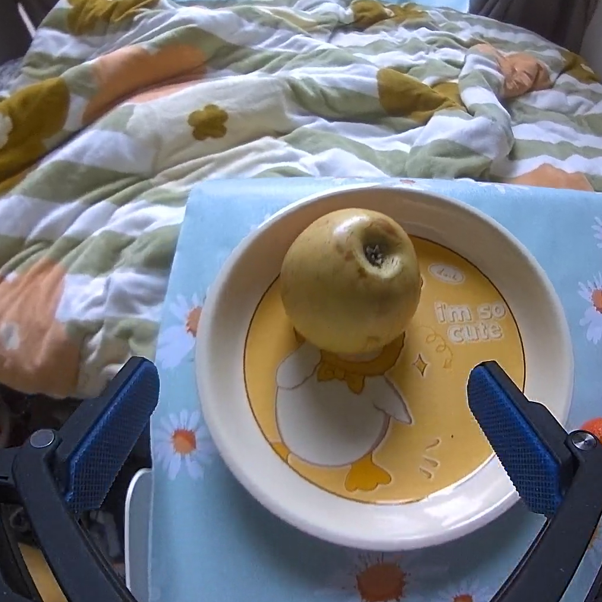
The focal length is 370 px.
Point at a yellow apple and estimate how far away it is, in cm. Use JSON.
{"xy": [350, 282], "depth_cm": 15.3}
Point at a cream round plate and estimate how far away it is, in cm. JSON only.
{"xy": [222, 368], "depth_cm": 17.2}
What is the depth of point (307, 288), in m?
0.159
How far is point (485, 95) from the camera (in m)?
0.563
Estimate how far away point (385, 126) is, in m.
0.599
